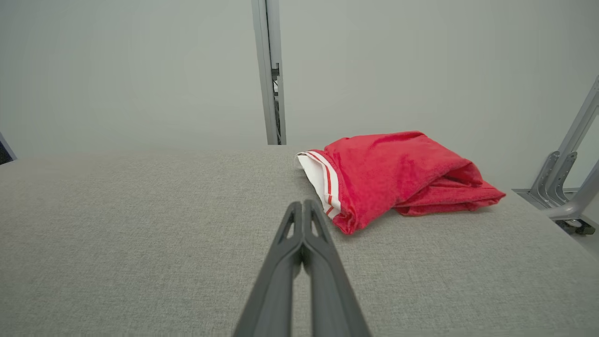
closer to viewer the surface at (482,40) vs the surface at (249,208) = surface at (249,208)
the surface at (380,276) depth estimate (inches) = 8
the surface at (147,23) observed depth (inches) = 20
